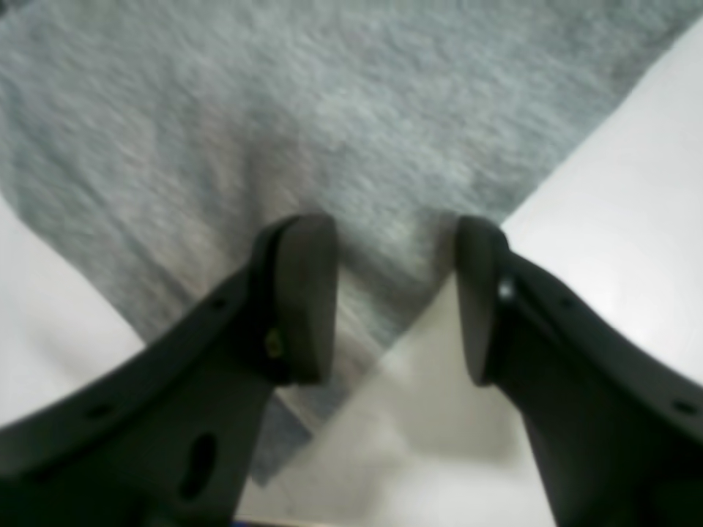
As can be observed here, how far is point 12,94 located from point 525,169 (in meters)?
0.173

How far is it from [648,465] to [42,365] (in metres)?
0.190

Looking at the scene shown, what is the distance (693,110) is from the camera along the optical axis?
105 mm

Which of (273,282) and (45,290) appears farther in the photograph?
(45,290)

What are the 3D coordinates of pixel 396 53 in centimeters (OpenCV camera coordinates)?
(1.4, -6.4, 12.1)

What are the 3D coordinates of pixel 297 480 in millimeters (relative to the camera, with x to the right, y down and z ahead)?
(-18, 75, 140)

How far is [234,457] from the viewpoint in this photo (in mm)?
81

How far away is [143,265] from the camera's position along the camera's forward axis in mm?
146

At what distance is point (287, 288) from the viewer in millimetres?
83

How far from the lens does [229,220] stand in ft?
0.453

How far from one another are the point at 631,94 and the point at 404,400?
0.116m

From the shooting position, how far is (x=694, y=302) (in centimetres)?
10.9

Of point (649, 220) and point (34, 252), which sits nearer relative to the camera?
point (649, 220)

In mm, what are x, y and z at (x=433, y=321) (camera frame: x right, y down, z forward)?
(26, 19, 126)

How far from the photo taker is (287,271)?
0.276 feet

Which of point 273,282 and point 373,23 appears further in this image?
point 373,23

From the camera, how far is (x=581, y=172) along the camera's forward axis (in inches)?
4.51

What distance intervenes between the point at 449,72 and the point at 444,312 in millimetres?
73

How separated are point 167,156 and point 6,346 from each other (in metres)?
0.099

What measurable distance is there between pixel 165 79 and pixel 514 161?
4.52 inches

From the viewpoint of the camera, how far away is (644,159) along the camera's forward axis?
11.0 cm
